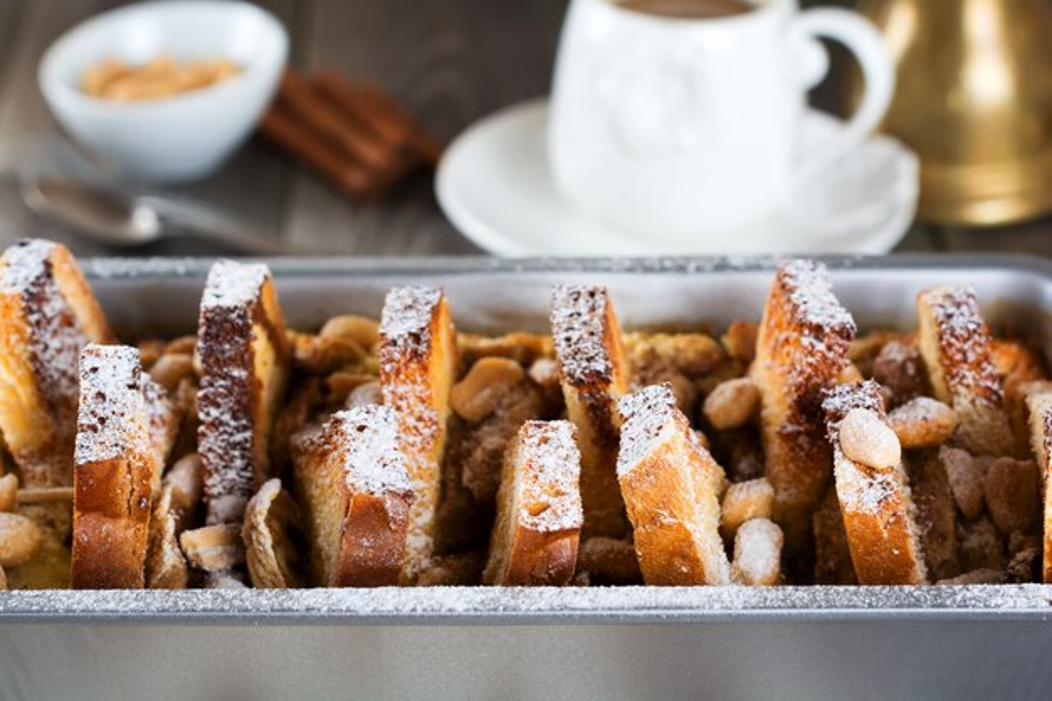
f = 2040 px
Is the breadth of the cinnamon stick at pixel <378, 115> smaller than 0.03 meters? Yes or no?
yes
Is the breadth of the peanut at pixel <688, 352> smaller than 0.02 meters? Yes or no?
yes
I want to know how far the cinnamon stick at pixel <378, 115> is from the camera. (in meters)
Estimated at 0.634 meters.
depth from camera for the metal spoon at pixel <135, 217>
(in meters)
It's about 0.586 meters away.
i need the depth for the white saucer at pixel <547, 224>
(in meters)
The camera is 0.575 meters from the white saucer at pixel <547, 224>.
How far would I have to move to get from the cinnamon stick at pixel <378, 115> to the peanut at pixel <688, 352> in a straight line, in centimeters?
That's roughly 22.1 centimeters.
